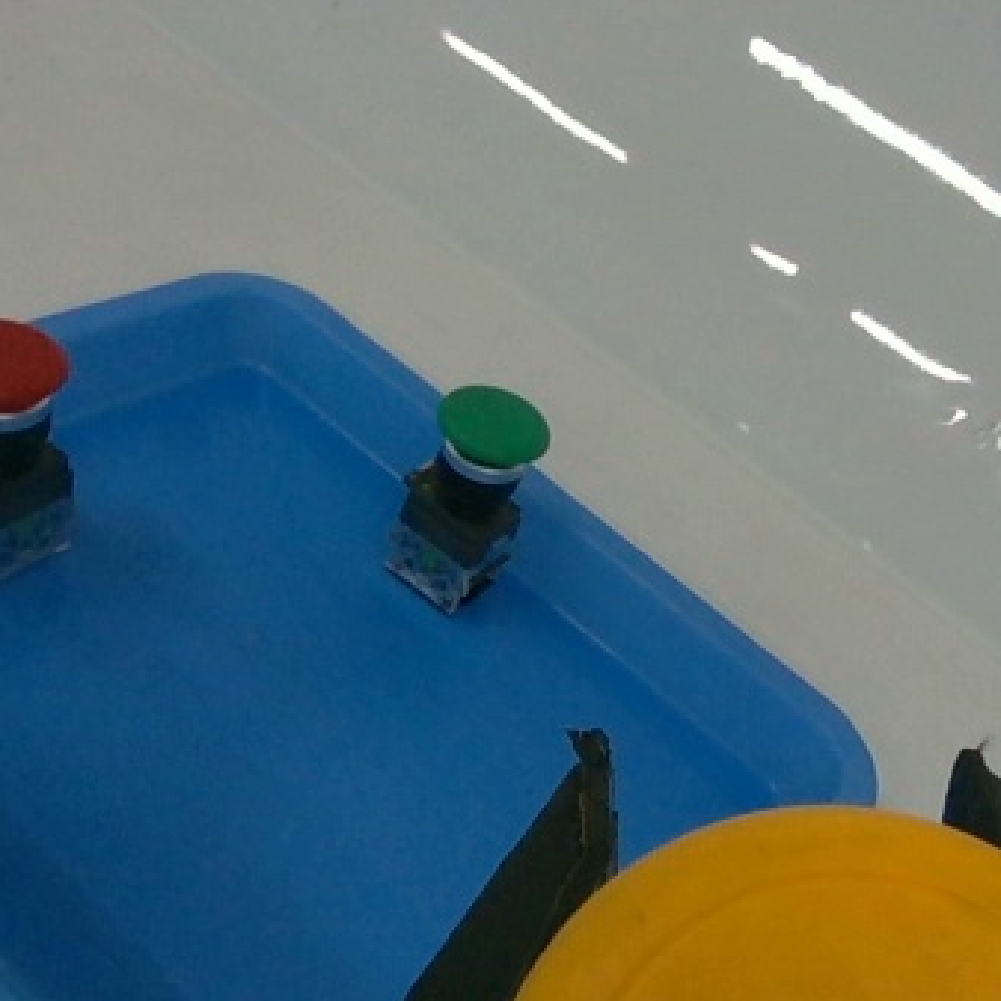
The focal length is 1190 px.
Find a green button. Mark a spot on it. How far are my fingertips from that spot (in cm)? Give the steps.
Where the fingertips would meet: at (774, 795), depth ≈ 10.1 cm
Green button: at (494, 429), depth ≈ 39.0 cm
Ahead = object depth - fingertip depth = 39.0 - 10.1 = 28.9 cm
Right of the fingertips ≈ -6.6 cm
Down from the fingertips ≈ -5.5 cm
Straight-line distance = √(ahead² + right² + down²) = √(28.9² + (-6.6)² + (-5.5)²) = 30.1 cm
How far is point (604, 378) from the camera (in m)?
0.590
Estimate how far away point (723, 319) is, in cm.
58.7
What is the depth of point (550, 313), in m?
0.616
